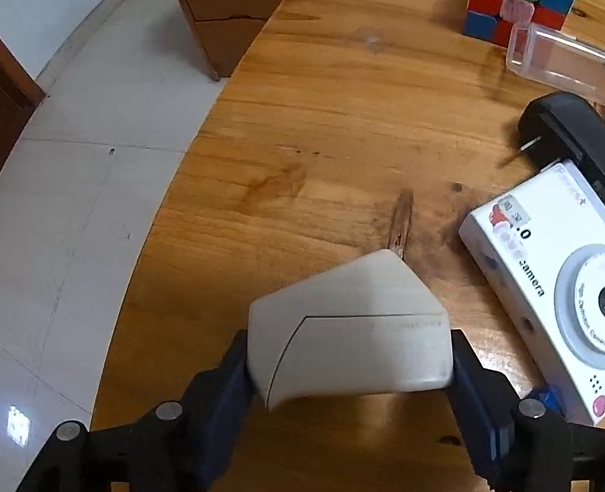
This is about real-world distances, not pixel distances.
d(point <262, 102>, point <601, 383>): 0.184 meters
point <553, 368> ↔ point <402, 139> distance: 0.110 meters
point <601, 383> range from camera: 0.084 meters
est. distance point <302, 330> to point <312, 170>: 0.074 meters
point <58, 202> depth: 1.047 meters
